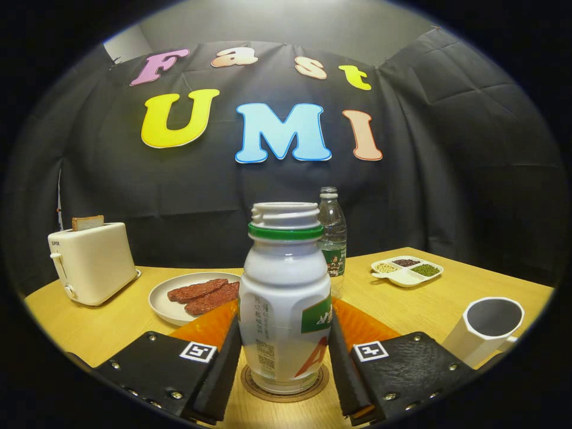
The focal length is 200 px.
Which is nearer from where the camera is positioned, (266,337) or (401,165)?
(266,337)

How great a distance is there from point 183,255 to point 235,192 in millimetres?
301

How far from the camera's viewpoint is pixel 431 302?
24.0cm

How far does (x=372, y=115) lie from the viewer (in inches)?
29.90

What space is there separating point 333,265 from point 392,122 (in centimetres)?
86.8

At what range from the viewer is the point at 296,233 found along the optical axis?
0.302 feet

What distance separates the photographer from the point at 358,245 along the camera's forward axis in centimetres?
73.7

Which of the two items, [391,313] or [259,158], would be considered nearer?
[391,313]

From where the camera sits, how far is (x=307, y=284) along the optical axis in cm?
9.2

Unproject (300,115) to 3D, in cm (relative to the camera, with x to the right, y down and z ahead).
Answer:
(5.6, -45.5, 68.5)

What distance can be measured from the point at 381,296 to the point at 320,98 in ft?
2.841

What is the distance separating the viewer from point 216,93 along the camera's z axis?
607mm

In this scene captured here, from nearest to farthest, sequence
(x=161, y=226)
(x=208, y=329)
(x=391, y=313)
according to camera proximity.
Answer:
(x=208, y=329), (x=391, y=313), (x=161, y=226)

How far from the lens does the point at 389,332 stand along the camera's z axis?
7.7cm

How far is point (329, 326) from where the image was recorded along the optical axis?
0.317ft

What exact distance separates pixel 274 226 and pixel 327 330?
80 mm

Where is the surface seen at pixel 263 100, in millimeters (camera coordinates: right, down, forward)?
(-91, -525, 653)

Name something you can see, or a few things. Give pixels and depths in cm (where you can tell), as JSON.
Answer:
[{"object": "clear water bottle", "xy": [331, 235]}, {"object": "round brown coaster", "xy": [285, 398]}, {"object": "wooden table", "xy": [99, 328]}, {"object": "white juice bottle", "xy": [283, 310], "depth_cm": 8.6}, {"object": "white toaster", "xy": [91, 262]}, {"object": "white cup", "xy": [489, 328]}]
